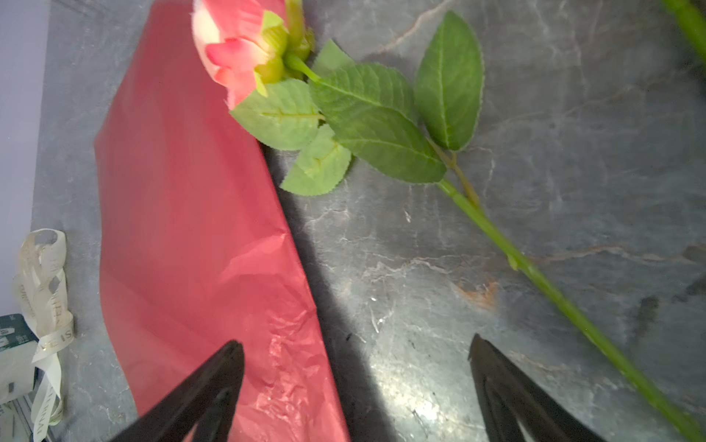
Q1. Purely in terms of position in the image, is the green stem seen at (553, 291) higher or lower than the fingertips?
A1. The green stem seen at (553, 291) is higher in the image.

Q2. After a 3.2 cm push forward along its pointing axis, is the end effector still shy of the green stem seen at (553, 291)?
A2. No.

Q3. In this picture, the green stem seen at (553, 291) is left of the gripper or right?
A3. Right, no doubt.

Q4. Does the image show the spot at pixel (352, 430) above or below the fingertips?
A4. The spot at pixel (352, 430) appears below the fingertips in the image.

